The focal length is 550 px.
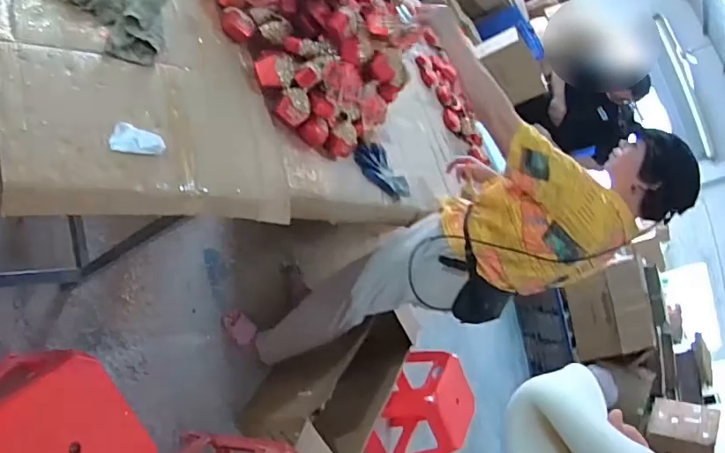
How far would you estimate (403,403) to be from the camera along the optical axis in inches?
87.54

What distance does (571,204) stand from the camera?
1.158 meters

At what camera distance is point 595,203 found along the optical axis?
1.166m

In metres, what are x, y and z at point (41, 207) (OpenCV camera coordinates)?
(-0.427, -0.041, 0.646)

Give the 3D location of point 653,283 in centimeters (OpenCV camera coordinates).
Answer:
(239.0, 28.5, 391.2)

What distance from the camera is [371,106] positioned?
131.9 centimetres

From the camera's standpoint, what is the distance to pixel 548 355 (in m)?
3.970

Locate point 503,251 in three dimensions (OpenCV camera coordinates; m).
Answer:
(0.346, 0.045, 1.296)

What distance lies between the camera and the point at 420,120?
6.350 feet

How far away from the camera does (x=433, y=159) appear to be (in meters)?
1.851

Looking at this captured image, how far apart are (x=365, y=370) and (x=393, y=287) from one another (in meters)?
0.770

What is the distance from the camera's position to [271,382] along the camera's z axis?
1701 millimetres

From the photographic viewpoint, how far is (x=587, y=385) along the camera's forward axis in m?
0.296

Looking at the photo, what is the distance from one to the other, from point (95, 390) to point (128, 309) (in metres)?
0.612
